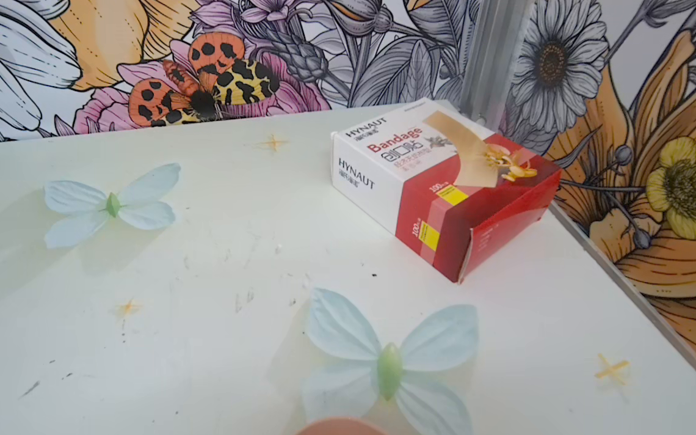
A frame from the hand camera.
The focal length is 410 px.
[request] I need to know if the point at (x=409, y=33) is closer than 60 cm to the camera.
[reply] yes
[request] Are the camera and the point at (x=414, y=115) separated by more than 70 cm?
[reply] no
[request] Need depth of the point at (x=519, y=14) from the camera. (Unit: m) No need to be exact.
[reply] 0.43 m
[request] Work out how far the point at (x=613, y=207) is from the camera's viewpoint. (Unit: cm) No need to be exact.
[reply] 35 cm
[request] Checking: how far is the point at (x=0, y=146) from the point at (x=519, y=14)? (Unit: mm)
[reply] 513 mm
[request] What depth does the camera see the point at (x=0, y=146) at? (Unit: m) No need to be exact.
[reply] 0.37 m
